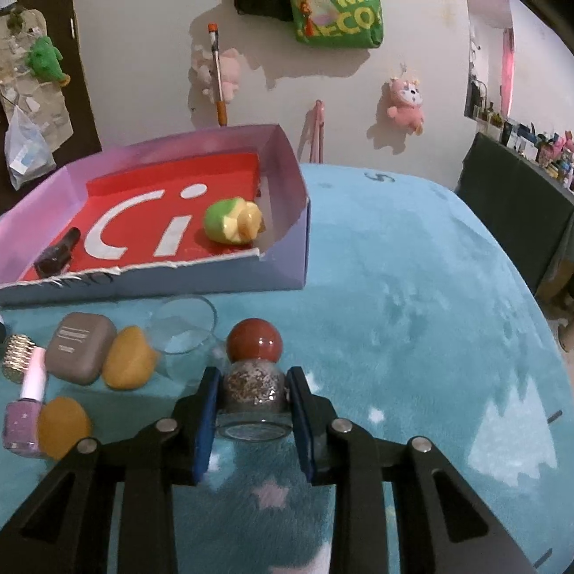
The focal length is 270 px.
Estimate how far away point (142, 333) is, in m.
0.138
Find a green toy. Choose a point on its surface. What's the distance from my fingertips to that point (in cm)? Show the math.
Where the fingertips would meet: pixel (254, 381), depth ≈ 12.9 cm
Green toy: pixel (233, 222), depth ≈ 19.2 cm
Ahead = object depth − fingertip depth = 19.2 − 12.9 = 6.3 cm
Right of the fingertips ≈ -1.5 cm
Down from the fingertips ≈ -9.9 cm
Straight-line distance = √(ahead² + right² + down²) = √(6.3² + (-1.5)² + (-9.9)²) = 11.8 cm
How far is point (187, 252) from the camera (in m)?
0.217
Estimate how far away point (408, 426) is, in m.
0.114
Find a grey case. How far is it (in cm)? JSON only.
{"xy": [78, 347], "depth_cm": 14.1}
